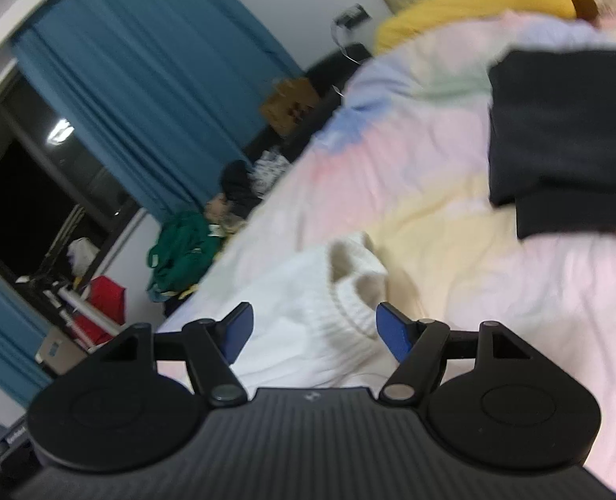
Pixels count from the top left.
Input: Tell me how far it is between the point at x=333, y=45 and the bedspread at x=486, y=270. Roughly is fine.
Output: About 164 centimetres
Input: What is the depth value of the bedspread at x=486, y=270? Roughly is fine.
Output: About 25 centimetres
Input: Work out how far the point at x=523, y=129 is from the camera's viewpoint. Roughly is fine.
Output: About 22 centimetres
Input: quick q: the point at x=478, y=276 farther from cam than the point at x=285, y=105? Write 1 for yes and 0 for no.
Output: 0
